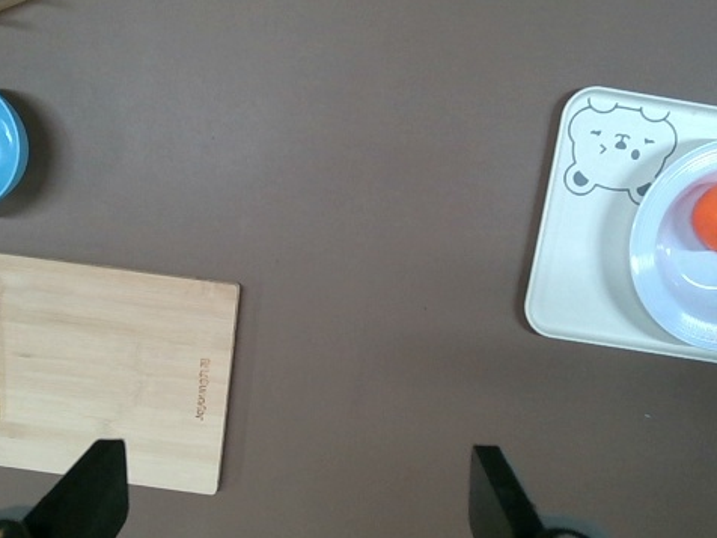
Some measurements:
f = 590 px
<question>Let me know the depth of the plate at column 695, row 303. (Unit: centimetres)</question>
<answer>around 64.5cm</answer>
<question>Distance of the surface at column 433, row 18 from the lens (centimetres)?</question>
<answer>around 60.0cm</answer>
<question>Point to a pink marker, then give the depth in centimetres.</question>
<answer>not in frame</answer>
<question>distance from camera to the surface at column 392, row 27 (centimetres)?</question>
<answer>around 60.0cm</answer>
